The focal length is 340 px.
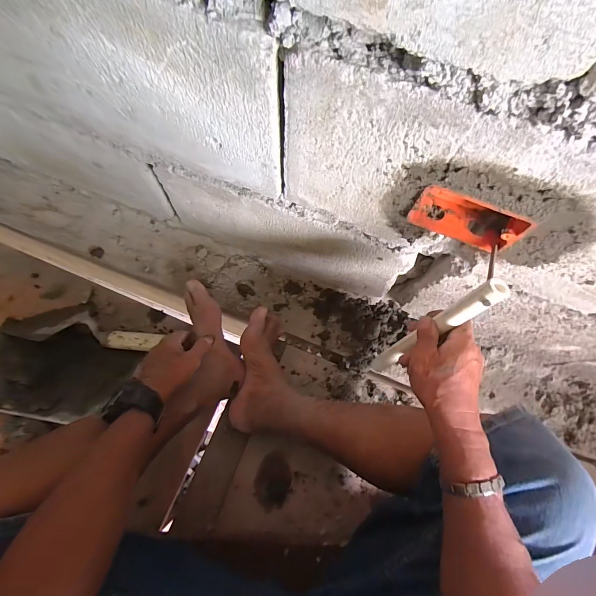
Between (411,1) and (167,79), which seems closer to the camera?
(411,1)

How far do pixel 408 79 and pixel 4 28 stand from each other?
1.340 feet

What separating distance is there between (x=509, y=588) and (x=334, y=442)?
248 mm

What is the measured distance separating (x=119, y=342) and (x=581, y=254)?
0.659m

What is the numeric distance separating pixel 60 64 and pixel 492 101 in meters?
0.421

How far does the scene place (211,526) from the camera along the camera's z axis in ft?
1.856

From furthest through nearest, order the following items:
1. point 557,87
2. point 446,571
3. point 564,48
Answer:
point 446,571
point 557,87
point 564,48

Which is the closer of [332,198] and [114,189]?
[332,198]

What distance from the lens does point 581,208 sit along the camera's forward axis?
273 mm

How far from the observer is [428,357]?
0.338 metres

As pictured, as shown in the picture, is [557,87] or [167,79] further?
[167,79]

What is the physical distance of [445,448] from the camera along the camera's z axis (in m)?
0.312

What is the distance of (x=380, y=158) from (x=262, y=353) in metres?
0.380

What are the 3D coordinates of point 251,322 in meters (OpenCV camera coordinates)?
(-0.082, 0.044, 0.589)

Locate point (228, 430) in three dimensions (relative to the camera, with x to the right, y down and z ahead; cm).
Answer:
(-12.6, 23.7, 60.1)

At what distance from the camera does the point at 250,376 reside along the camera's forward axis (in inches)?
22.63

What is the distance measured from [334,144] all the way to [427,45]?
0.381ft

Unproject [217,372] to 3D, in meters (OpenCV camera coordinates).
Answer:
(-0.136, 0.125, 0.563)

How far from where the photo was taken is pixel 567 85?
0.675 ft

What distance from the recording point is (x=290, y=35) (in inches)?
9.54

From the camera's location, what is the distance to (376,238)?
17.00 inches

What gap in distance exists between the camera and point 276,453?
1.922 feet

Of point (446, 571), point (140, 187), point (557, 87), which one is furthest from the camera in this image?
point (140, 187)
